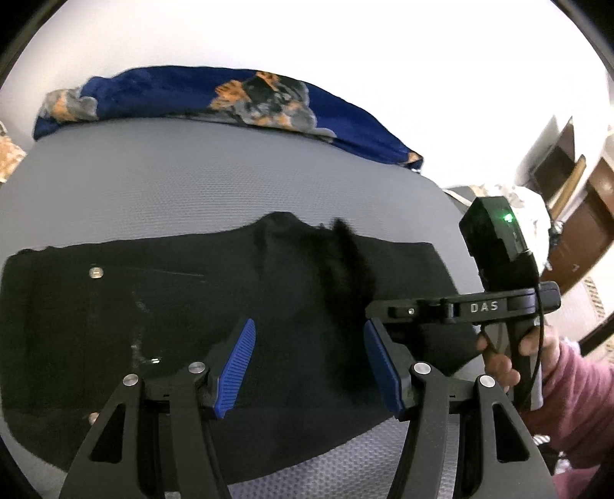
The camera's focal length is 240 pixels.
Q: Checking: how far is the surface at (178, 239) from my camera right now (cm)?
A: About 20.5 cm
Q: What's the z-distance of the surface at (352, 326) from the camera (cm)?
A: About 23.0 cm
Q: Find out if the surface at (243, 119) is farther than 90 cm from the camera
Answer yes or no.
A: No
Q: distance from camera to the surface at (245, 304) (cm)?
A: About 20.2 cm
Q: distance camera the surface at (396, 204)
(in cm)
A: About 45.7 cm
